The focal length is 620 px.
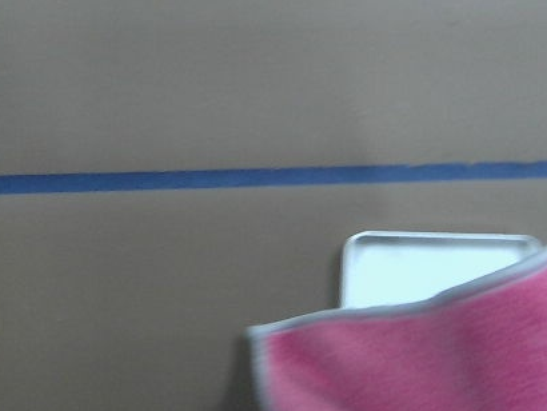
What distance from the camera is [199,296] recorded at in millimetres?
311

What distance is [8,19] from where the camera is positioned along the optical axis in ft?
0.96

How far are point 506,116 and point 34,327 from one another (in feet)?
0.85

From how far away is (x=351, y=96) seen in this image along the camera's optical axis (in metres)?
0.31

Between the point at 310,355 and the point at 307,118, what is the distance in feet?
0.38

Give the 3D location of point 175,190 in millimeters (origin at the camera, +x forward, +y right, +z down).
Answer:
(307, -48, -8)

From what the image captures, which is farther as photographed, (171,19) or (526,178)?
(526,178)

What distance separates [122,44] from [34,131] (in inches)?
2.34

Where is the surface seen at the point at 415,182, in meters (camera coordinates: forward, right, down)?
(0.319, 0.073, -0.012)

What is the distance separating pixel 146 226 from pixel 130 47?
8.8 centimetres

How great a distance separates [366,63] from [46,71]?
0.517 ft

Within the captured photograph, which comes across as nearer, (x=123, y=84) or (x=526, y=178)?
(x=123, y=84)

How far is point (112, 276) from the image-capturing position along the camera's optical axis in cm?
30.6

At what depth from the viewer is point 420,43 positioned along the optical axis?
31.5cm

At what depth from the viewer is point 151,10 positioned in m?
0.30

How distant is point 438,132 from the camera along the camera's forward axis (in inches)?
12.56

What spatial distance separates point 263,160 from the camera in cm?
31.0

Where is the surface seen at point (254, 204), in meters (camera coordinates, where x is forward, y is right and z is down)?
(0.311, -0.010, 0.000)

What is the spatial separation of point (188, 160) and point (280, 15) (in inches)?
3.40

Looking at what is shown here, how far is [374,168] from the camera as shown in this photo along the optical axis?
0.32 meters
